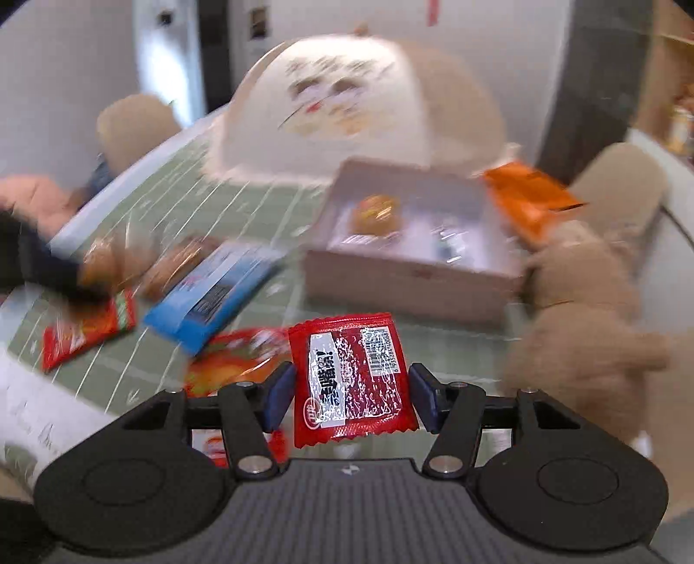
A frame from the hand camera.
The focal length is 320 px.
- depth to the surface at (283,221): 41.2 cm
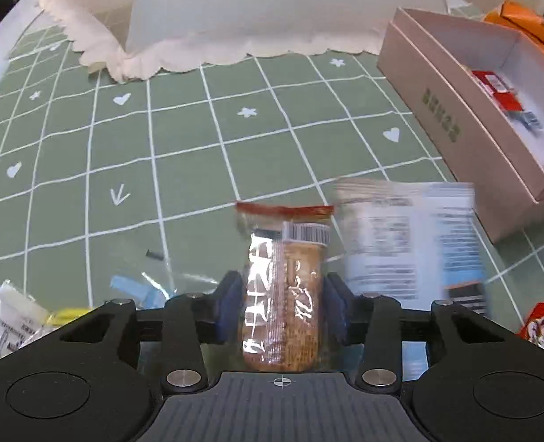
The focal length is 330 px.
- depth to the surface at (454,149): 21.0 cm
